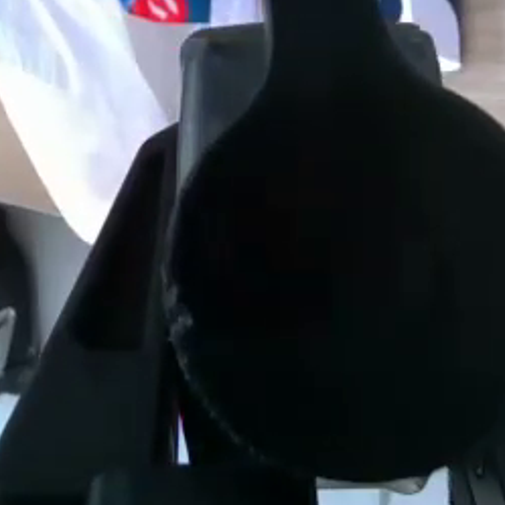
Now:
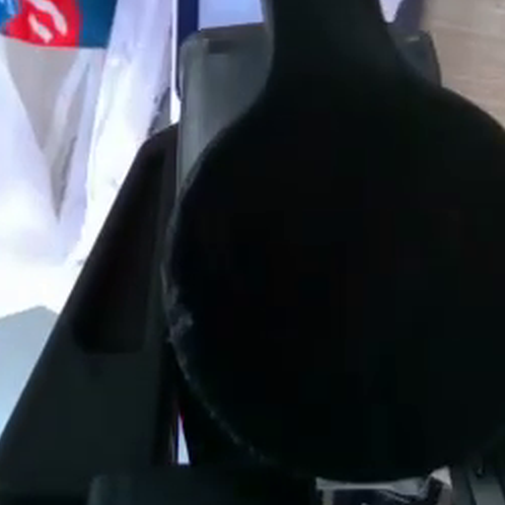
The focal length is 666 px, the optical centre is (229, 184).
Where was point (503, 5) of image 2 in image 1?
out of view
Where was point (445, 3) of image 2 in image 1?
out of view
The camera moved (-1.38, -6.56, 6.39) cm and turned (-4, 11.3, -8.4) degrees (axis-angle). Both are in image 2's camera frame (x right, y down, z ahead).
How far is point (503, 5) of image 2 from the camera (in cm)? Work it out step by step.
Same point in image 1: out of view, so can't triangulate
Depth by eye: about 27.0 cm
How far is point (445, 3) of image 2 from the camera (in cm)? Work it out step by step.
Same point in image 1: out of view, so can't triangulate
Depth by eye: about 28.3 cm
